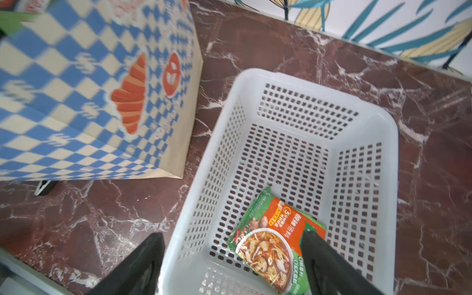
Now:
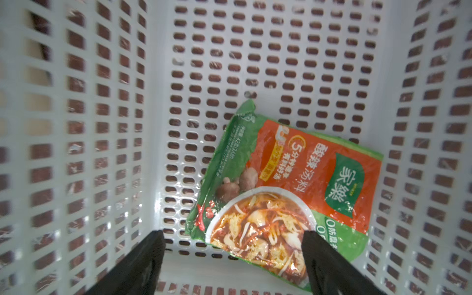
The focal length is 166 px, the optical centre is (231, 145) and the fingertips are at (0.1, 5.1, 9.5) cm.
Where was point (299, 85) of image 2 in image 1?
[290, 185]
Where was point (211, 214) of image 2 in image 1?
[243, 235]
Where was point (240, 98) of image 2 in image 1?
[265, 184]
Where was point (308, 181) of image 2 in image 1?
[291, 232]
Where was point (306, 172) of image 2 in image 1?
[290, 227]
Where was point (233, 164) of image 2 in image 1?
[258, 212]
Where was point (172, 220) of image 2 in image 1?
[220, 236]
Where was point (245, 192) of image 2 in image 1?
[261, 228]
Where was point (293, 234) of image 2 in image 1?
[280, 261]
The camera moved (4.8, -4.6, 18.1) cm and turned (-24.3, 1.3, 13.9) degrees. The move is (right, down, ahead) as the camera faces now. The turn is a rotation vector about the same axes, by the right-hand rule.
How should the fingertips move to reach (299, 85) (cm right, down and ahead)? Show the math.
Match in image 1: (290, 185)
Lens distortion: small, but non-square pixels can throw off triangulation
Depth: about 13.9 cm
Right of the camera: about 5.7 cm
Down from the camera: about -4.6 cm
Offset = (right, down, depth) - fingertips = (5.7, -4.6, 13.9) - (0.1, 5.1, 9.5) = (5.6, -9.7, 4.4) cm
If I closed now, would that point be between the fingertips? no
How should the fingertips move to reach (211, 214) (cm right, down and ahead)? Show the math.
Match in image 1: (243, 235)
Lens distortion: small, but non-square pixels can throw off triangulation
Depth: about 13.8 cm
Right of the camera: about -1.7 cm
Down from the camera: about 5.4 cm
Offset = (right, down, depth) - fingertips = (-1.7, 5.4, 13.8) - (0.1, 5.1, 9.5) = (-1.8, 0.3, 4.3) cm
If I closed now, would that point be between the fingertips? no
